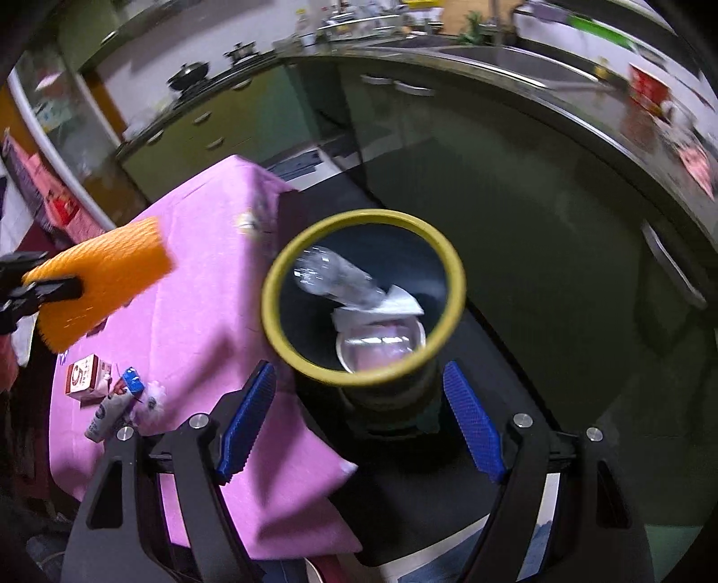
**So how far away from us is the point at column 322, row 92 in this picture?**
104.5 centimeters

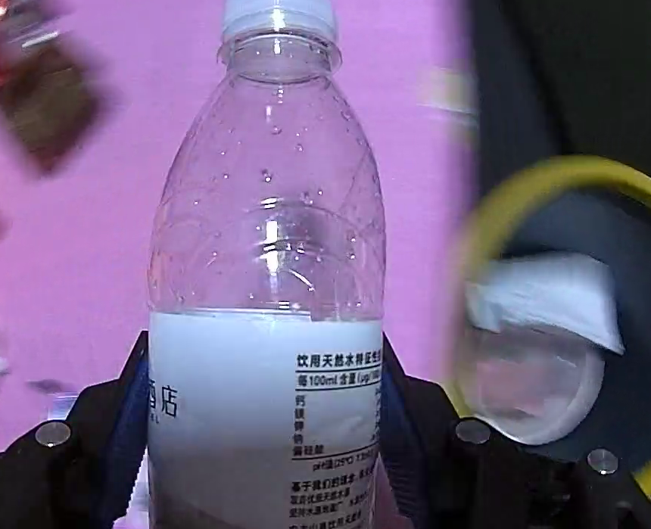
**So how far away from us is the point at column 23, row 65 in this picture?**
21.8 centimeters

